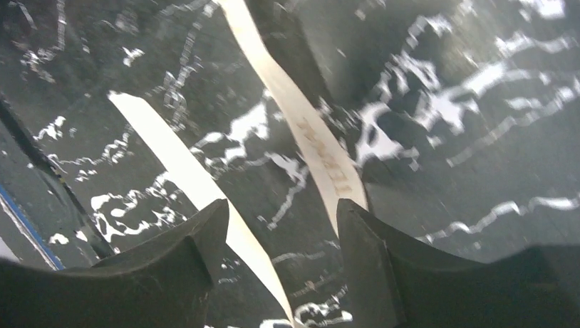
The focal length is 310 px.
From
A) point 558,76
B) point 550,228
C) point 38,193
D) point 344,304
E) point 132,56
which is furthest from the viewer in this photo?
point 38,193

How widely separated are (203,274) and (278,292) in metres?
0.131

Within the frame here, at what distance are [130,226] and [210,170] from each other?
102 mm

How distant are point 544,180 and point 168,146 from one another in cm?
20.3

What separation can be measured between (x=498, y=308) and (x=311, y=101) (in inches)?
5.07

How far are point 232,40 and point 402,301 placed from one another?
14.3 cm

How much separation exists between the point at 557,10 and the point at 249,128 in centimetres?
14.2

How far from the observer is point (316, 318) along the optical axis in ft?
0.709

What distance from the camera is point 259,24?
15.2 cm

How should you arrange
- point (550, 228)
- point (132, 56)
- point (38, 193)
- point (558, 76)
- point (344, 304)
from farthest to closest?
1. point (38, 193)
2. point (344, 304)
3. point (132, 56)
4. point (550, 228)
5. point (558, 76)

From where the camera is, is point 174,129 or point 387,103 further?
point 174,129

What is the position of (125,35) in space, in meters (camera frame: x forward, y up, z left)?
(0.179, 0.076, 0.097)

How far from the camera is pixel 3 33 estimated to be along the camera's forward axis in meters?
0.209

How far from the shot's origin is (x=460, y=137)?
142 millimetres

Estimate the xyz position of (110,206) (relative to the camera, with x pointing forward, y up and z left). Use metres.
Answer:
(0.243, -0.034, 0.143)

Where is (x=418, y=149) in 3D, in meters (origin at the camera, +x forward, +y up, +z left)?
(0.150, 0.007, -0.062)

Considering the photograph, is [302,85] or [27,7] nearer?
[302,85]

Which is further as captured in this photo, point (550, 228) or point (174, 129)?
point (174, 129)

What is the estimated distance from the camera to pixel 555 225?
0.471 feet

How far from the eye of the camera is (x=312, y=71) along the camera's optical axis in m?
0.152

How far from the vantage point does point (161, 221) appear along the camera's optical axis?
23.0cm

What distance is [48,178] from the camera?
0.260 meters

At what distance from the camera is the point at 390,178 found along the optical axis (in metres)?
0.160
